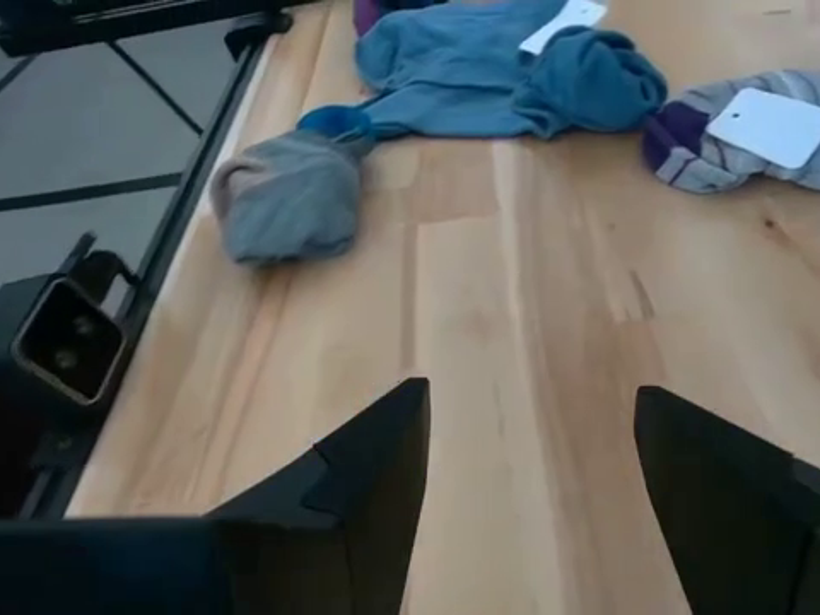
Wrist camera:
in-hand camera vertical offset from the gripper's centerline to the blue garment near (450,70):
Up by 8 centimetres.
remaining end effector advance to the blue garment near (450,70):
30 centimetres.
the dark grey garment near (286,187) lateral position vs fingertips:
Left by 11 centimetres.
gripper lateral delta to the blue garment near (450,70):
Left by 3 centimetres.
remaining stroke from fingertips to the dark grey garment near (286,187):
18 centimetres.
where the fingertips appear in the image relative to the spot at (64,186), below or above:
Below.
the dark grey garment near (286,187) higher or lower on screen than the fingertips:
Higher.
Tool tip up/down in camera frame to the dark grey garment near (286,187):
Up.
